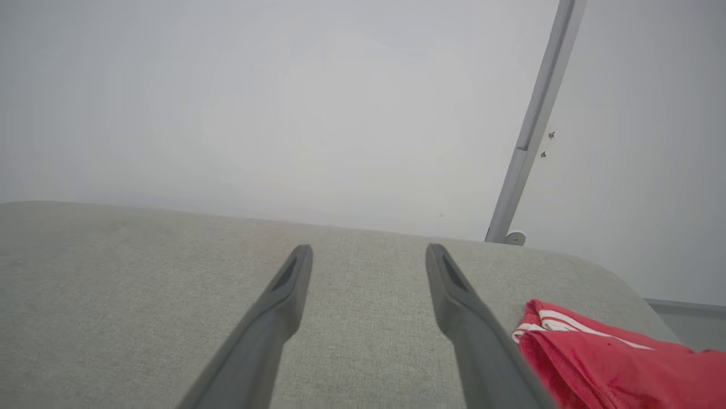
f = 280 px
larger camera distance the surface at (270, 209) or the surface at (499, 57) = The surface at (270, 209).
camera-to-surface at (623, 322) distance = 11.7 in.
pixel of the garment = (612, 363)
metal bar pixel = (528, 131)
